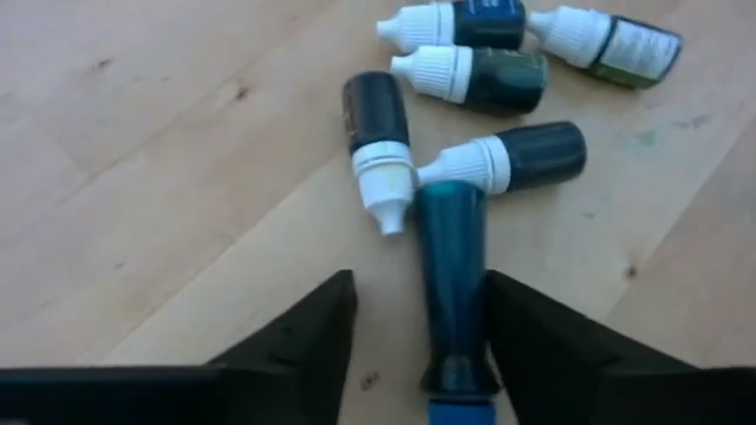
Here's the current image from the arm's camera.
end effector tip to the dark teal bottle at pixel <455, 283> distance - 16 mm
